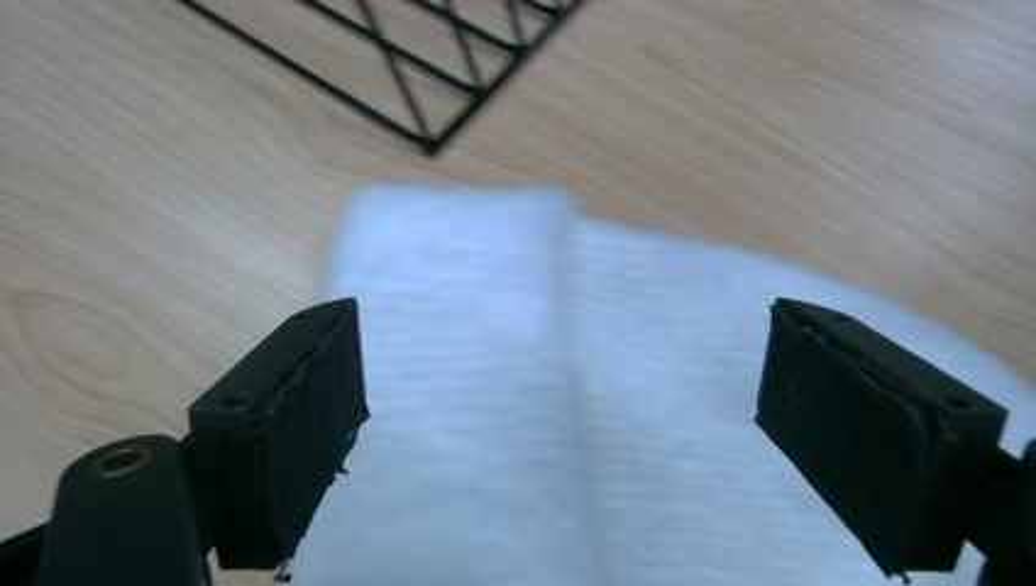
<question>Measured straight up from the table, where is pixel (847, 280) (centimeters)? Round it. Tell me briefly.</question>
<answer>Relative to the table, the height of pixel (847, 280) is 0 centimeters.</answer>
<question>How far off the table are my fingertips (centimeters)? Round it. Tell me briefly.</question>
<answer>The fingertips are 6 centimeters off the table.</answer>
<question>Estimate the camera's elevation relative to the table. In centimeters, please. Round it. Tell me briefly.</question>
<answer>The camera is 16 centimeters above the table.</answer>
